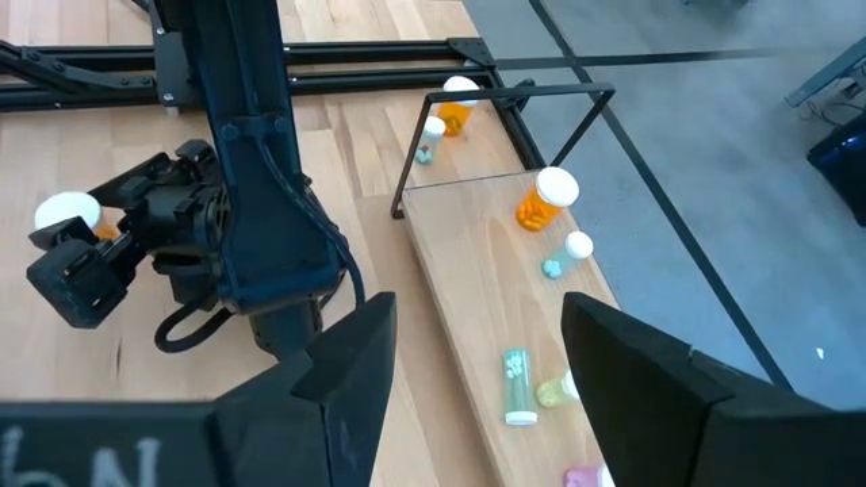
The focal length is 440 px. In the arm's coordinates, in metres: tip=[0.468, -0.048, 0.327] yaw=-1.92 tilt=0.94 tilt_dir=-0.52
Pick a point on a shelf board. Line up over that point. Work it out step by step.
Shelf board: pixel (474, 271)
Going straight down, the gripper lands at: (359, 451)
Offset right in the image ≈ 0.098 m
Offset up in the image ≈ 0.167 m
Image right, in the arm's axes = (cos(yaw), sin(yaw)) = (cos(-1.92), sin(-1.92)) = (-0.342, -0.940)
Image up, in the arm's axes = (-sin(yaw), cos(yaw)) = (0.940, -0.342)
Move = offset right × image right + offset up × image up = 0.098 × (-0.342, -0.940) + 0.167 × (0.940, -0.342) = (0.123, -0.149) m
Goal = tip + move = (0.468, -0.048) + (0.123, -0.149) = (0.591, -0.197) m
Distance to move = √(0.123² + (-0.149)²) = 0.193 m
Lined up before the move (within 0.02 m)? 0.193 ≥ 0.02, so no
